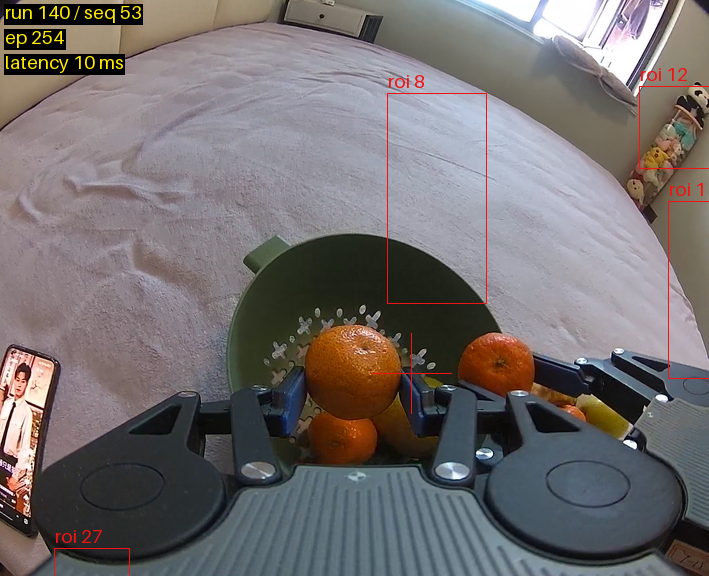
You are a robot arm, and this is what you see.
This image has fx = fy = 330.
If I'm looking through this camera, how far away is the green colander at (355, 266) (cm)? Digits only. 25.5
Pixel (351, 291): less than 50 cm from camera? yes
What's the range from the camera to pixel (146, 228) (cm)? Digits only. 28.2
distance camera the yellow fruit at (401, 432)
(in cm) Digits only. 20.4
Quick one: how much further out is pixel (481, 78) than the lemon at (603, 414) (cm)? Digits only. 135.3
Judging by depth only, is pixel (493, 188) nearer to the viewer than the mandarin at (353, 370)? no
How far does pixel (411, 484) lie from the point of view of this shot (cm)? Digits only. 5.8
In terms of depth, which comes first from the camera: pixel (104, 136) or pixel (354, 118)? pixel (104, 136)
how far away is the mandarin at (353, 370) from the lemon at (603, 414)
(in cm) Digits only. 29.7
